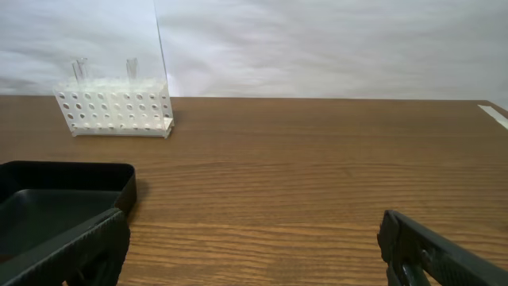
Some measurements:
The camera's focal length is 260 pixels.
The rack at x=115, y=110 lies roughly 432mm from the fingertips.
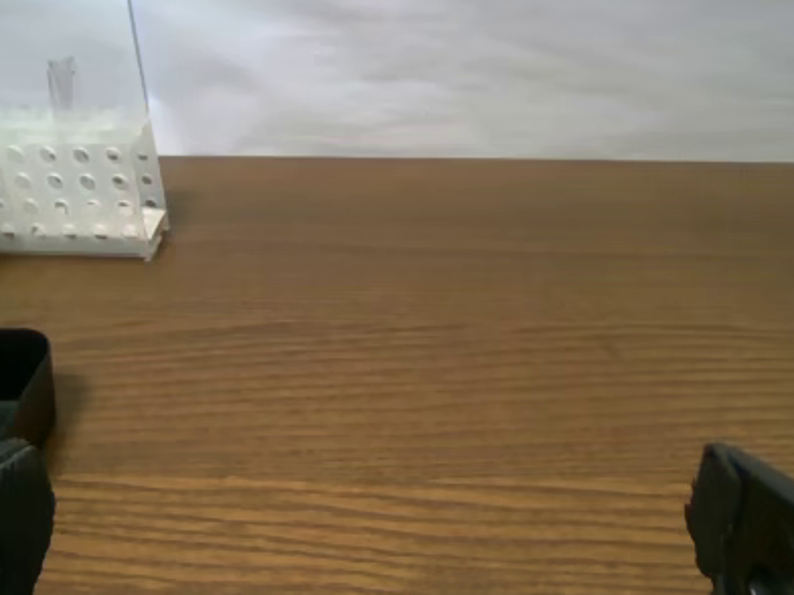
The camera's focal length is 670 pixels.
The rack at x=29, y=197 lies roughly 429mm from the fingertips.
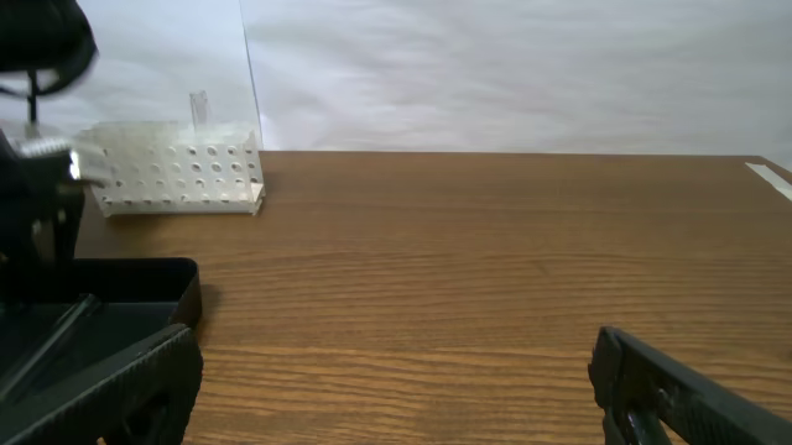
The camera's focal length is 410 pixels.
The rack at x=180, y=183 lies roughly 437mm from the fingertips.
